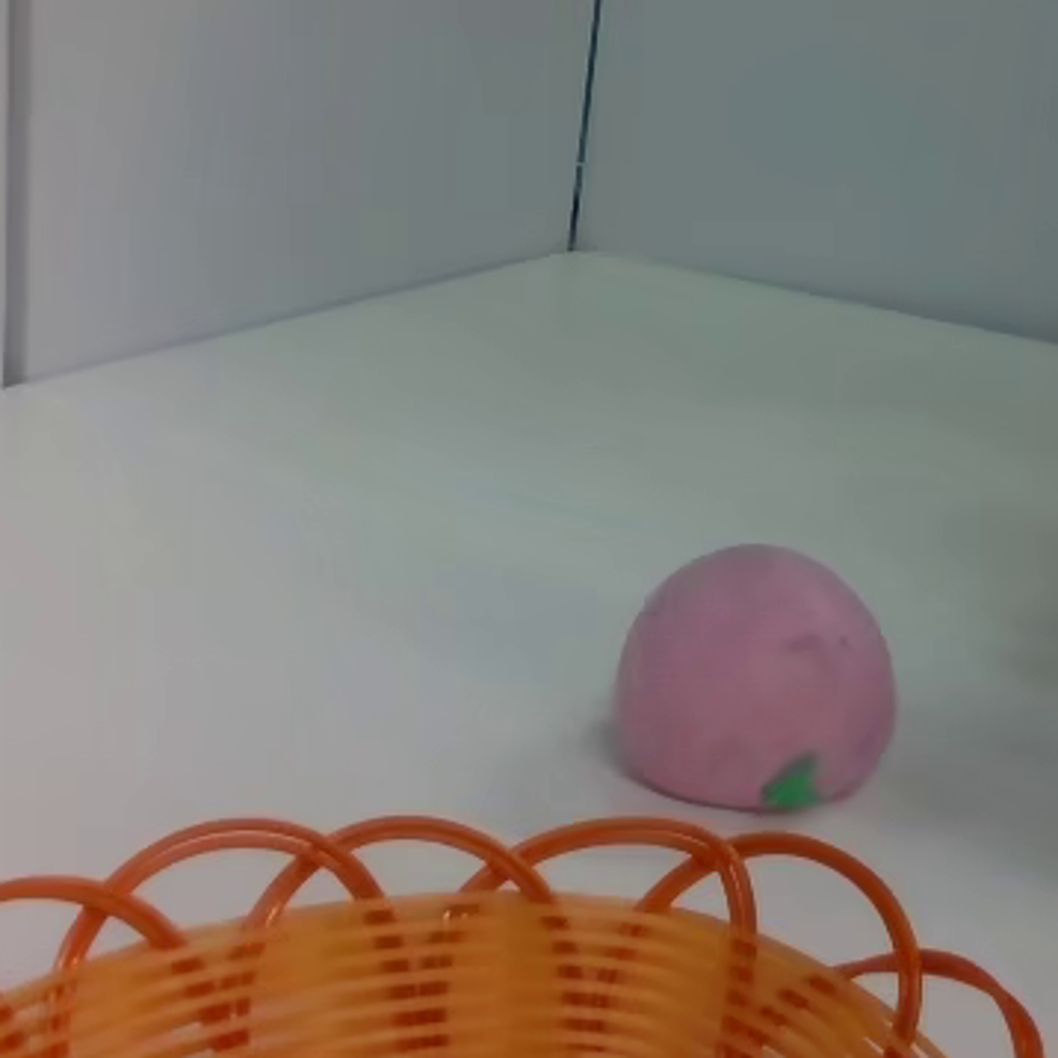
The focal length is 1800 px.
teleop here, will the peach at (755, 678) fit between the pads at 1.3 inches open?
no

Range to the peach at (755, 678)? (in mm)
about 371 millimetres

